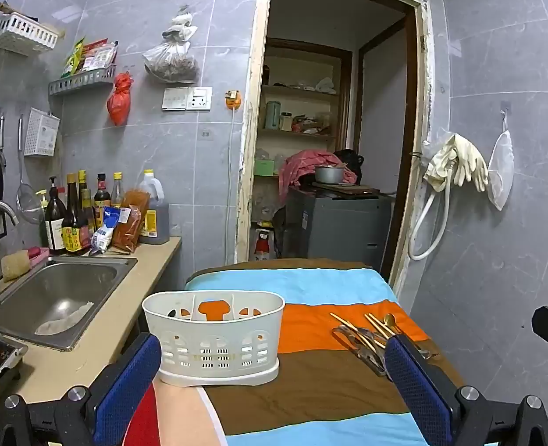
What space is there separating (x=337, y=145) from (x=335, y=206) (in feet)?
3.343

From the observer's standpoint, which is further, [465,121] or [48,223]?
[465,121]

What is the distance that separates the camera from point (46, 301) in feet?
1.927

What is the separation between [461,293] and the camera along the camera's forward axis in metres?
0.855

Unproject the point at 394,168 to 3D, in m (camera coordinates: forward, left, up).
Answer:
(1.508, -0.723, 0.348)

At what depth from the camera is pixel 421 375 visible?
0.069 meters

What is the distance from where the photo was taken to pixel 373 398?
313 mm

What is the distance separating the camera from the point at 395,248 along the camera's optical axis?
116.4cm

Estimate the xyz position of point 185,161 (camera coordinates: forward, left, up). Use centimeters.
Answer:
(90.5, 30.8, 22.2)

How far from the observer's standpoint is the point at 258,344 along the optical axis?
32.7cm

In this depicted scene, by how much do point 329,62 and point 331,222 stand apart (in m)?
1.595

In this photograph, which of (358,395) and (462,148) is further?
(462,148)

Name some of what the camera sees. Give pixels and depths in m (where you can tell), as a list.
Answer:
- striped cloth [313,397]: 0.321 m
- white slotted utensil caddy [214,338]: 0.303 m
- tiled wall [541,216]
- steel sink [58,296]: 0.636 m
- doorway [321,151]

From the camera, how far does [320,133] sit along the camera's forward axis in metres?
2.231

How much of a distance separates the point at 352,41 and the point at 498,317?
2.324 meters

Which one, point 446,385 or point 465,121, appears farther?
point 465,121

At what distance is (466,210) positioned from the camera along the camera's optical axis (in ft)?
2.869

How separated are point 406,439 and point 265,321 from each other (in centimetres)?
25.0
